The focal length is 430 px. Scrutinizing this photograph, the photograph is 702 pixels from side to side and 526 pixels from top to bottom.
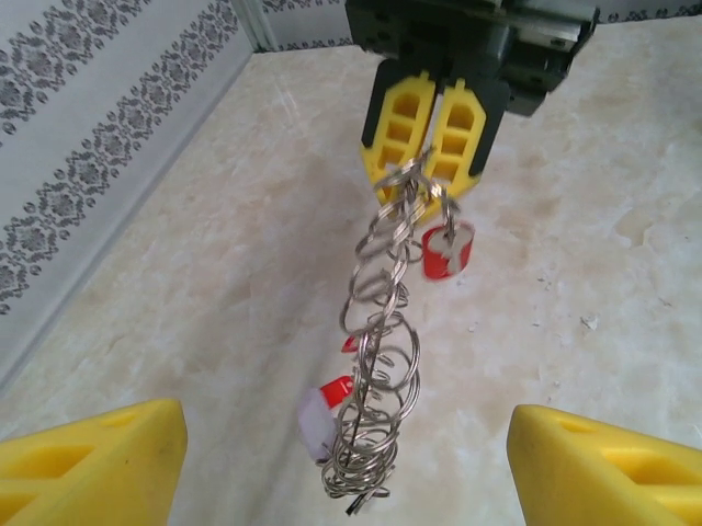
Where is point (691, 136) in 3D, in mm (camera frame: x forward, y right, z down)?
(438, 358, -134)

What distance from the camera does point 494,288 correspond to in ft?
1.334

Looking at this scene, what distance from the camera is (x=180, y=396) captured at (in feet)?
1.444

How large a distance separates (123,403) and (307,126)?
1.446ft

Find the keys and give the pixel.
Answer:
[449, 250]

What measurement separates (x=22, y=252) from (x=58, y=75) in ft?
0.780

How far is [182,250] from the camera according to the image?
56.6cm

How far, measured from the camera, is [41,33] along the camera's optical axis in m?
0.539

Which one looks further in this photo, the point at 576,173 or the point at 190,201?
the point at 190,201

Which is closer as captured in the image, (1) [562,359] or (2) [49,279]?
(1) [562,359]

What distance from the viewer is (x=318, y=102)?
2.208 ft

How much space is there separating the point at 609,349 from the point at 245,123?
1.960 ft

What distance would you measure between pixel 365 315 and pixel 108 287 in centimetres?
36.2

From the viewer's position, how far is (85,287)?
1.909 feet

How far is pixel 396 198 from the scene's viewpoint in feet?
0.650

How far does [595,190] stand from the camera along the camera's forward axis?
43.6 cm

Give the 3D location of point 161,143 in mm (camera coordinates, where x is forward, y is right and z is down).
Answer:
(715, -303, -206)

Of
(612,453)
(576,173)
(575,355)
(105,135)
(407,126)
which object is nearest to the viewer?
(612,453)
